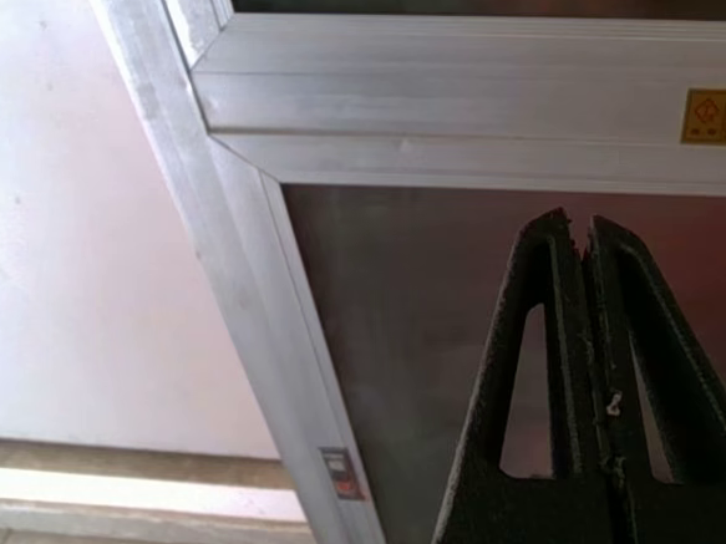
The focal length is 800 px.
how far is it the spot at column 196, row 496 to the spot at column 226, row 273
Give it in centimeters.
75.7 cm
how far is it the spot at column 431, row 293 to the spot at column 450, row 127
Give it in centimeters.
13.5 cm
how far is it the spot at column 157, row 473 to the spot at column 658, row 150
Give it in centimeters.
99.5 cm
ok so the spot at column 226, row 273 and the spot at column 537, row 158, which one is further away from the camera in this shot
The spot at column 226, row 273
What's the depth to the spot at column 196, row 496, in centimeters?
122.7 cm
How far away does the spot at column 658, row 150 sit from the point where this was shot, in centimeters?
39.4 cm
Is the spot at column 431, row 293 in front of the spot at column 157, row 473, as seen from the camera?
Yes
